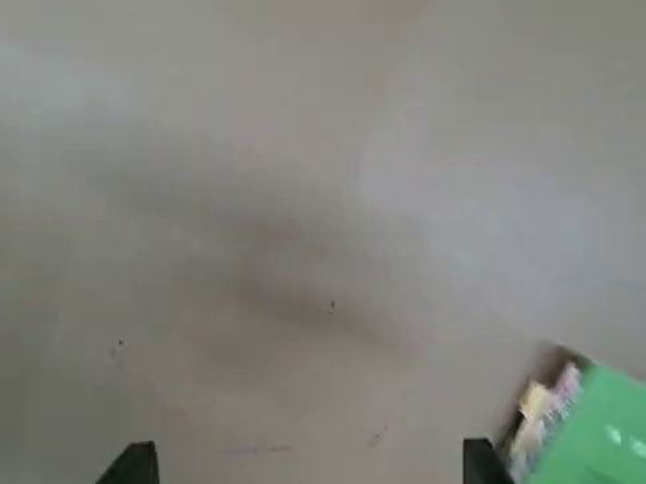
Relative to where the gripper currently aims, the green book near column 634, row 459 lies 18 cm right and 8 cm down.
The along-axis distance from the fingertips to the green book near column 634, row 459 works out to 14 cm.
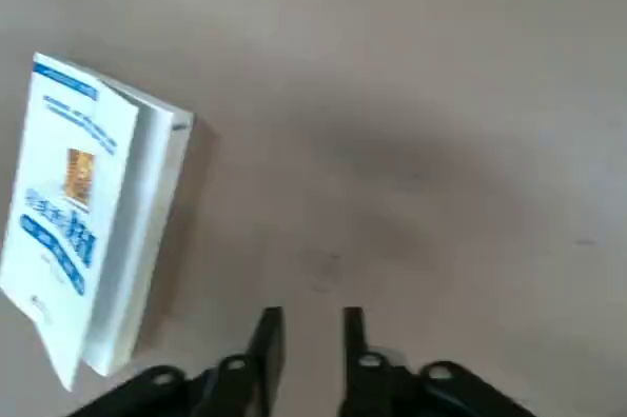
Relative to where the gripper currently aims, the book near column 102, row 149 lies 18 cm left and 6 cm up.
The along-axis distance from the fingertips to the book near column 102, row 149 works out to 17 cm.
